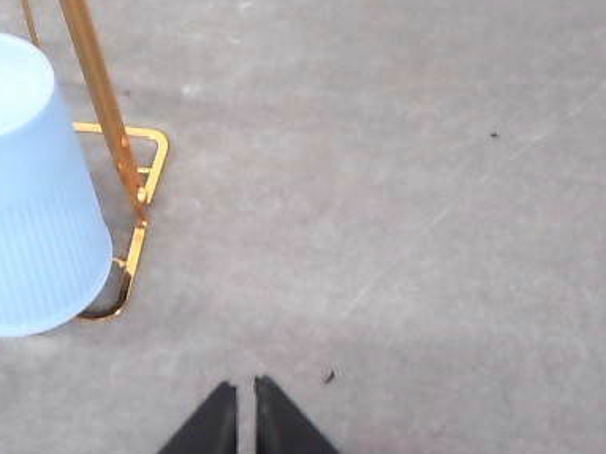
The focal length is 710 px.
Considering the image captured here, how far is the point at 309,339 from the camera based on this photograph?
35.0 cm

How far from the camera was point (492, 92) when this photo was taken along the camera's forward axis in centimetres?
45.1

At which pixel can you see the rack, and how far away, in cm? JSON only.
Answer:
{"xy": [90, 30], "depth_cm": 28.5}

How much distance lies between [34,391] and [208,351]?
0.278ft

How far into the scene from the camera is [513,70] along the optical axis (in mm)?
462

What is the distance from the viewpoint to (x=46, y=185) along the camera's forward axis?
257mm

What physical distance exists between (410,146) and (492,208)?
60 millimetres

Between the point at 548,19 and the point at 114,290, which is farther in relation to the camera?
the point at 548,19

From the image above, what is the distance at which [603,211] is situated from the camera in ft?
1.305

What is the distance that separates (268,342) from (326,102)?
6.62 inches

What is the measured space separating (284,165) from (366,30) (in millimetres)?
128

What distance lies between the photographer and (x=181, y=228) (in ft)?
1.274

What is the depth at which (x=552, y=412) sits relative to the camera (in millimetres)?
331

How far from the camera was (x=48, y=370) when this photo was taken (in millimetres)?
338

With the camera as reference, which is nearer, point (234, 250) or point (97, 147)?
point (234, 250)

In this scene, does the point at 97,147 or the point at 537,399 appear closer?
the point at 537,399

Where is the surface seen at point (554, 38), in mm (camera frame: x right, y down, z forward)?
(161, -121, 480)

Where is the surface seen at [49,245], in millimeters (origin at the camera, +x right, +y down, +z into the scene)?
(-100, 8, 276)
